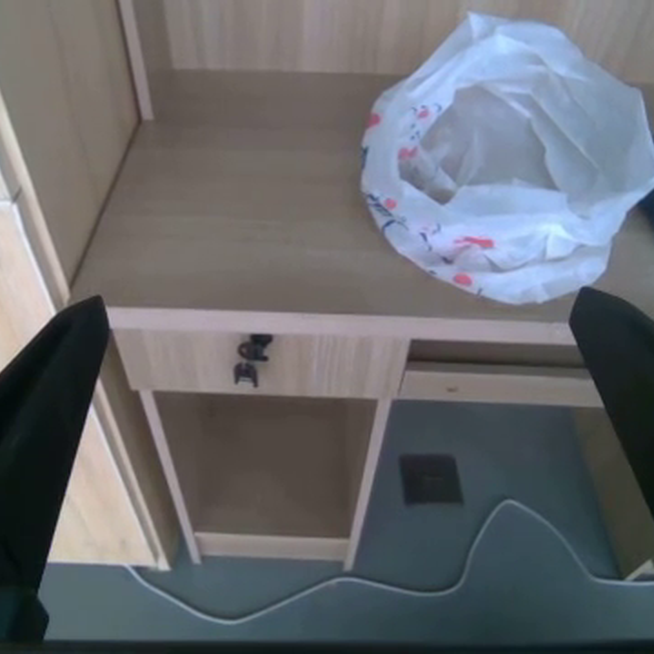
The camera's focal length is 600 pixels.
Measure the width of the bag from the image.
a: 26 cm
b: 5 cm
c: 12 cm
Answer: a
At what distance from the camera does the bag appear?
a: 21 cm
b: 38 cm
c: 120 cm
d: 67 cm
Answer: d
